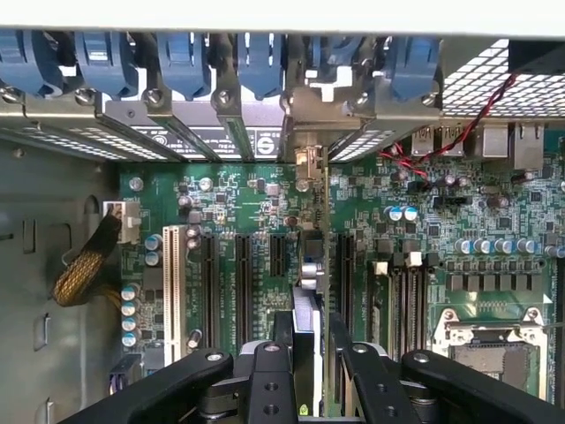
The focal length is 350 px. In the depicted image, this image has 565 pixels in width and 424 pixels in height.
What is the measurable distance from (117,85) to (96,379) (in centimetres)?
17.2

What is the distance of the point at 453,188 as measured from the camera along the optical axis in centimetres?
21.4

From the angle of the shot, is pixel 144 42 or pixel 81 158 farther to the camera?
pixel 81 158

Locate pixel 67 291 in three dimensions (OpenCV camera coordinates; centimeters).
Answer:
(-8.9, 3.1, 14.2)

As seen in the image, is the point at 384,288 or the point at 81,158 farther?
the point at 384,288

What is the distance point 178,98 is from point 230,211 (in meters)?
0.12

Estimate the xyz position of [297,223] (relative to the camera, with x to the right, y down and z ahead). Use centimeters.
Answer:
(0.9, 0.5, 21.2)

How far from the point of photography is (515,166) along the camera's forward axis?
18.7 centimetres

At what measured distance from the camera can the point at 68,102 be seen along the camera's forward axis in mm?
100

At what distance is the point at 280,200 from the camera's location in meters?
0.21

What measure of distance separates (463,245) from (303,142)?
0.424 feet

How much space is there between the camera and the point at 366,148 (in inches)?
6.23

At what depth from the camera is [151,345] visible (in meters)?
0.21

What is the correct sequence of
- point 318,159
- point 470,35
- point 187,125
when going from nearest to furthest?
point 470,35, point 187,125, point 318,159

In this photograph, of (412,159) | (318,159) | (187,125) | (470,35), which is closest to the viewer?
(470,35)

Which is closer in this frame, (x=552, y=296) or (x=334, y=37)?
(x=334, y=37)

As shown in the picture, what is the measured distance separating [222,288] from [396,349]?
0.11 m

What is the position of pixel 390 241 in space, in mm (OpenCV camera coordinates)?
(67, 16, 213)

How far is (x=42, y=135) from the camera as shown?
0.12 meters

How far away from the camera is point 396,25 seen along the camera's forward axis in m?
0.06

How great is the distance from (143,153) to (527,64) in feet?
0.52

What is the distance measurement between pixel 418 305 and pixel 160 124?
180mm

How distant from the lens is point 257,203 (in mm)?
212
